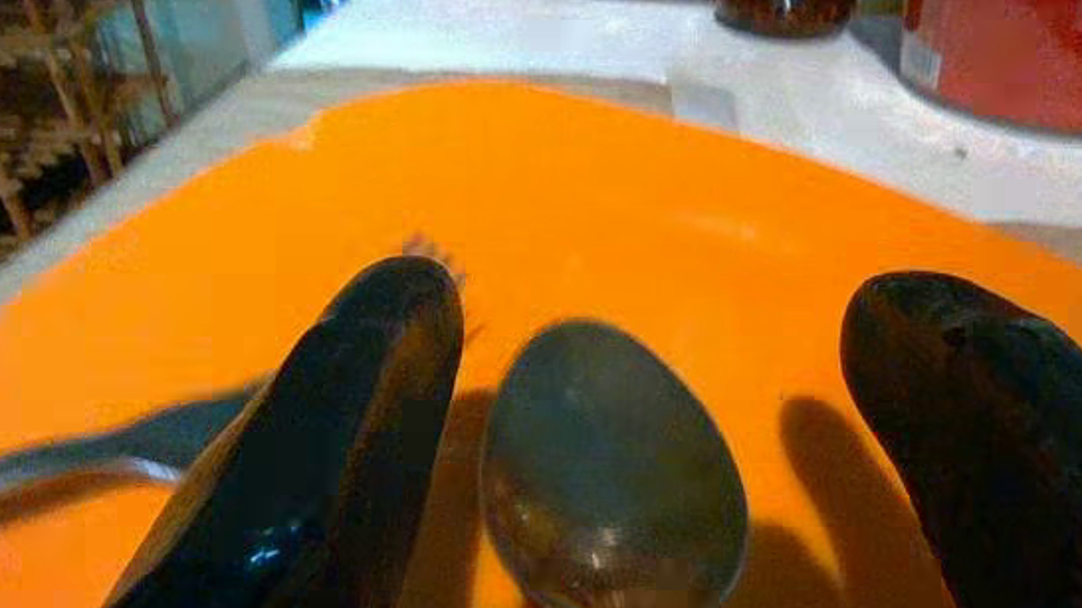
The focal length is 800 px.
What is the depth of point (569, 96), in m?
0.251
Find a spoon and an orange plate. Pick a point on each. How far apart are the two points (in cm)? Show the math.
Spoon: at (613, 488), depth ≈ 12.3 cm
Orange plate: at (700, 206), depth ≈ 21.4 cm
Gap in the image plane ≈ 5.3 cm
Depth gap = 21.4 - 12.3 = 9.1 cm
Straight-line distance = √(gap in the image plane² + depth gap²) = √(5.3² + 9.1²) = 10.5 cm
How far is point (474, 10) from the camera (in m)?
0.402
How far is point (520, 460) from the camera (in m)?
0.126
